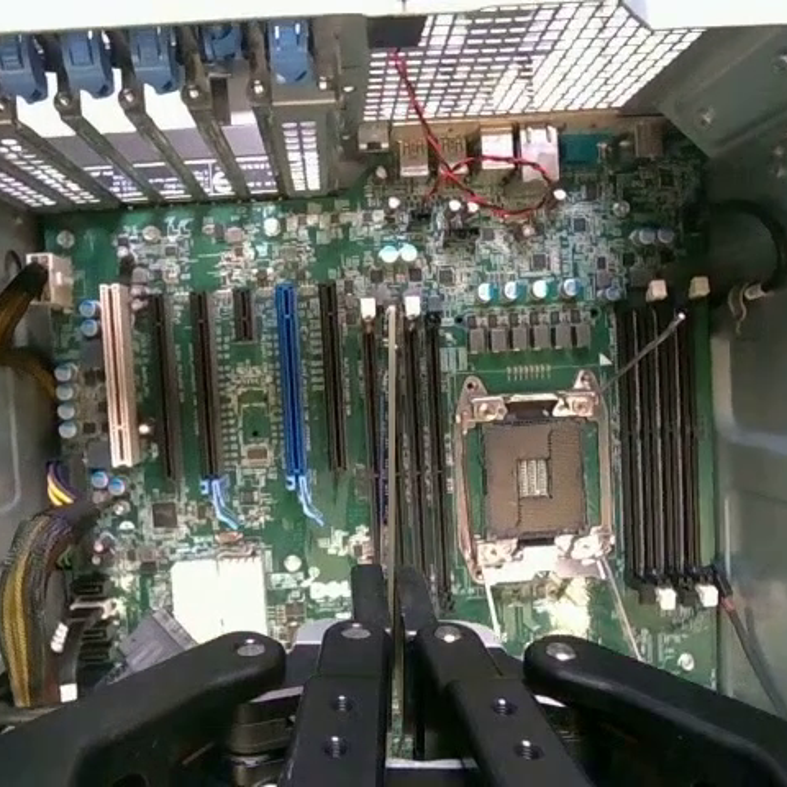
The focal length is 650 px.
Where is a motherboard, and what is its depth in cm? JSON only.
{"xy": [312, 389], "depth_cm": 31.3}
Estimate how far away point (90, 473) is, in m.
0.312
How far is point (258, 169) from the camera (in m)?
0.272
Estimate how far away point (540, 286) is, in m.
0.307
